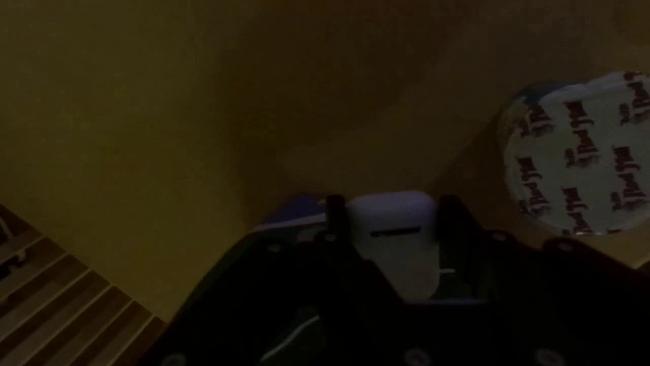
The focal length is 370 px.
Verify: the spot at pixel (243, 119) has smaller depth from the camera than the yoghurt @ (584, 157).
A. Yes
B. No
B
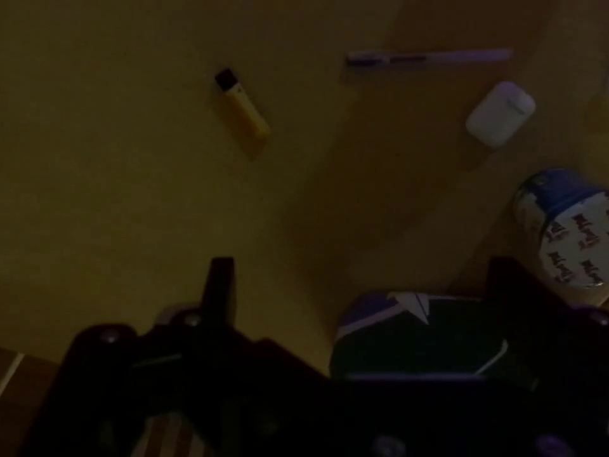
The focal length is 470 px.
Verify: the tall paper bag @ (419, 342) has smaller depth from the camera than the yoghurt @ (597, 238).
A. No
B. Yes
A
